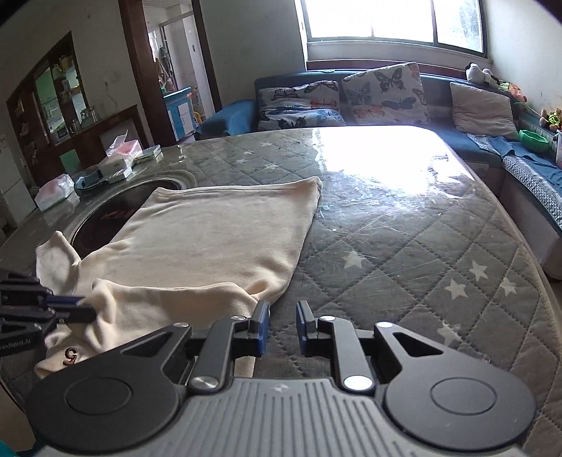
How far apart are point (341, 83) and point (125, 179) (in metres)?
1.680

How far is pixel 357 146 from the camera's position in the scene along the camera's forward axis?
440mm

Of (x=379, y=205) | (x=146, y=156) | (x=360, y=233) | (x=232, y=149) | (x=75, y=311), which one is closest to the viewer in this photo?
(x=75, y=311)

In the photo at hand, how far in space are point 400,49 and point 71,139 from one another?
325.9 centimetres

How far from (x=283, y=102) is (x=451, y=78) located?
1.384 meters

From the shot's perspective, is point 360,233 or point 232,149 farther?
point 232,149

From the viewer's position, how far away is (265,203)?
1.053ft

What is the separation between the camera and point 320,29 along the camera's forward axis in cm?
195.7

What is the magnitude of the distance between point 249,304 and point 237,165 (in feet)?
1.043

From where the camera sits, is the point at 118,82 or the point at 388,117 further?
the point at 118,82

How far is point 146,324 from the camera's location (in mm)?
199

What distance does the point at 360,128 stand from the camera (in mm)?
520

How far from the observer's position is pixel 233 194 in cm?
35.3

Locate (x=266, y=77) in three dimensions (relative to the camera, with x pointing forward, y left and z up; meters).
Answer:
(1.724, 0.123, 1.283)

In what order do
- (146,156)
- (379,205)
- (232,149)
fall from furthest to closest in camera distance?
1. (146,156)
2. (232,149)
3. (379,205)

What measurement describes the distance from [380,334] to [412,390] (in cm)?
4.0

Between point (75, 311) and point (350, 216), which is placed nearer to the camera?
point (75, 311)

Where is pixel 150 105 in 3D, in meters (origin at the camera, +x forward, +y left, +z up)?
(2.065, 1.294, 1.349)

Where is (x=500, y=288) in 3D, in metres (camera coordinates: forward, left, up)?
(0.173, -0.198, -0.040)

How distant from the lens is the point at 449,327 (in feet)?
0.532

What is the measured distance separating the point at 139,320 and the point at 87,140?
2.472 m

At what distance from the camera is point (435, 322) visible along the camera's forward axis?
168 millimetres

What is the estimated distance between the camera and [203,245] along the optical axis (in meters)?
0.275
